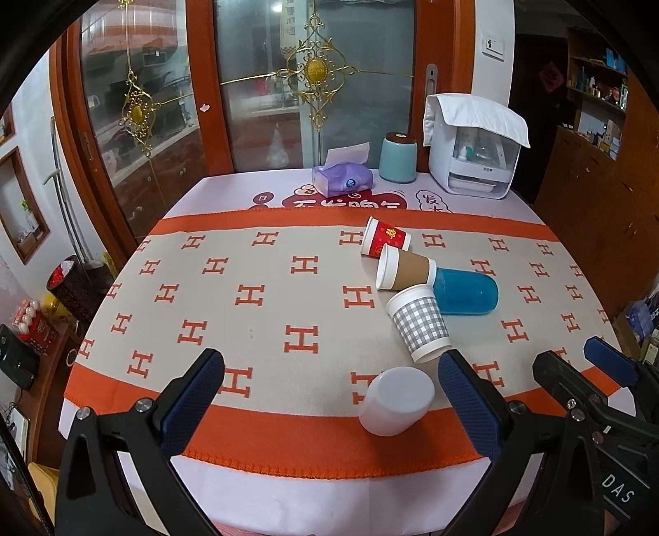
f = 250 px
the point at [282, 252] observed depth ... 47 cm
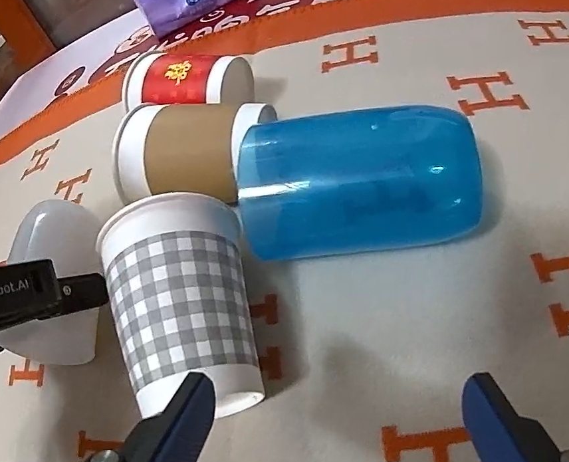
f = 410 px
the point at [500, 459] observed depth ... 8 cm
